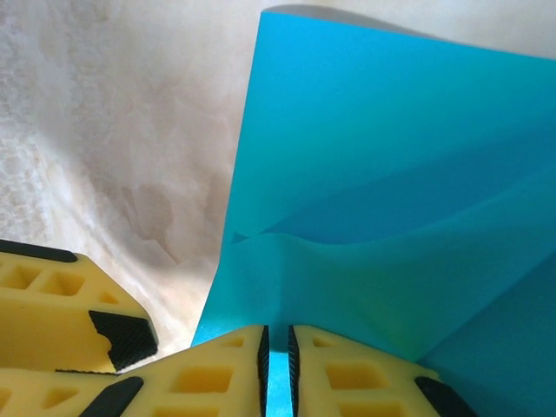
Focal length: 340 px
(1) I want the depth gap: how far behind point (506, 245) is point (262, 189) in cm?
Solution: 3.5 cm more distance.
(2) Please report the distance between the lens and point (225, 65). [cm]
Solution: About 9.1 cm from the camera.
(3) Which of point (342, 286) and point (155, 130) is at the greater distance from the camera?
Solution: Point (155, 130), by depth.
(4) Measure point (506, 245) to point (155, 130), straight line. [cm]
Solution: Roughly 11.0 cm in a straight line.
(5) Need depth of point (267, 101) from the camera. [cm]
Solution: Point (267, 101) sits about 8.2 cm away.
(6) What depth would a depth sensor at the camera report for point (435, 279) in cm?
Solution: Depth: 6.4 cm.
(7) Find the real distance, not the image one, between point (267, 101) and point (225, 65). [cm]
Solution: I'd say 1.9 cm.
